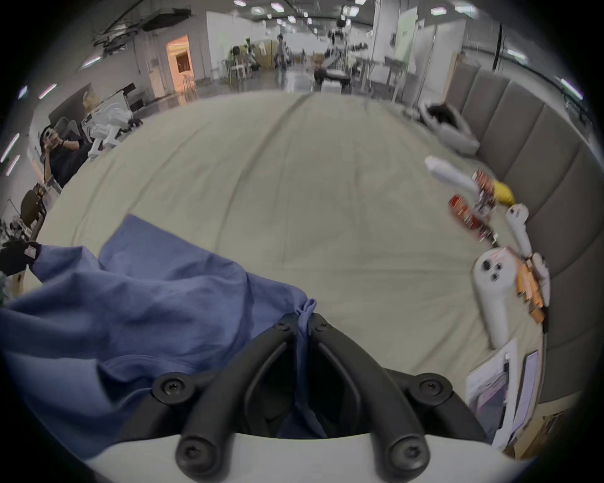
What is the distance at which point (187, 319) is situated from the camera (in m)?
0.125

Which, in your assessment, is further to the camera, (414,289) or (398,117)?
(398,117)

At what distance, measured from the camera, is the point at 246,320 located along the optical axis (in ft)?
0.434

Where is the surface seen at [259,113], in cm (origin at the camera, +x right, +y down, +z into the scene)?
(-10.9, -32.6, 37.2)

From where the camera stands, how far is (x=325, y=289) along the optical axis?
0.160 metres

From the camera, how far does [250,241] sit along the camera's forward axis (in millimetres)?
181

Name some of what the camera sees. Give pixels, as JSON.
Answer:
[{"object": "shirt", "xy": [137, 294]}]

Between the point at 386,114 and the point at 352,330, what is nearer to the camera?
the point at 352,330

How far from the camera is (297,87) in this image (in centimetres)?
250.0

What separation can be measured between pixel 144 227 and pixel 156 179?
0.118 metres

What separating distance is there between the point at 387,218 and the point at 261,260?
0.514ft

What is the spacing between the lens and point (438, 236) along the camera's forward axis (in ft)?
0.644

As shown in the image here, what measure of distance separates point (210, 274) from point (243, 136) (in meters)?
0.284

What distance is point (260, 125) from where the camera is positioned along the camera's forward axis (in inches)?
12.90

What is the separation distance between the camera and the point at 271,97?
476mm

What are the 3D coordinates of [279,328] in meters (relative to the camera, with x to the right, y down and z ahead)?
(-0.012, 0.046, 0.087)

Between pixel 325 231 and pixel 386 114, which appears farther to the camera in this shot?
pixel 386 114

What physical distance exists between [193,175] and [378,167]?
0.975 feet
